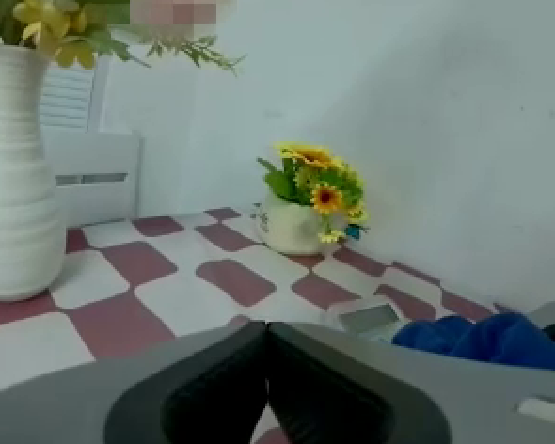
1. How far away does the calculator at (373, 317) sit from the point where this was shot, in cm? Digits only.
26.7
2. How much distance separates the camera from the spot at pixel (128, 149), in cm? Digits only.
66.4
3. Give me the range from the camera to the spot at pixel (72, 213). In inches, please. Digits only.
24.2
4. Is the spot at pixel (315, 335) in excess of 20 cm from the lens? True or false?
false
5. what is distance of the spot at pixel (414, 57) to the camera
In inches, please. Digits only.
16.4
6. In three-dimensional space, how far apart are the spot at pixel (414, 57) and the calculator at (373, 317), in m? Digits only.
0.427
